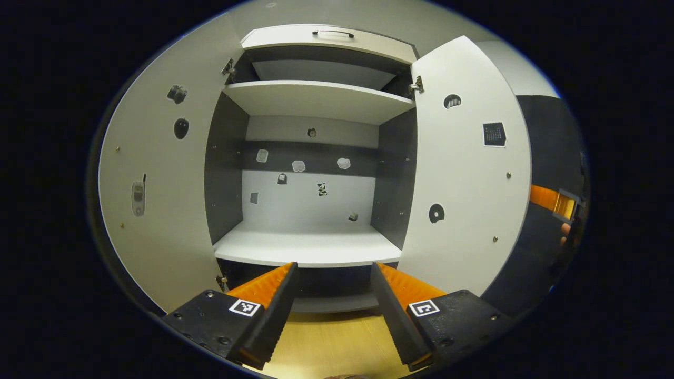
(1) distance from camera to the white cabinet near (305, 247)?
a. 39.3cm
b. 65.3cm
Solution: a. 39.3cm
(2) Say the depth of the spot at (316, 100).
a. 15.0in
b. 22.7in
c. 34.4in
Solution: a. 15.0in
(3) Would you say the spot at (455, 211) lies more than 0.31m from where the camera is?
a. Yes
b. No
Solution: b. No
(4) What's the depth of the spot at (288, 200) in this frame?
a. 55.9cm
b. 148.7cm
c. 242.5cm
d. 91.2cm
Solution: a. 55.9cm
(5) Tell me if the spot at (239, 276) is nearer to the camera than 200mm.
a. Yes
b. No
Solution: b. No
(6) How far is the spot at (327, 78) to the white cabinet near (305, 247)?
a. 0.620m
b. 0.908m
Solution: a. 0.620m
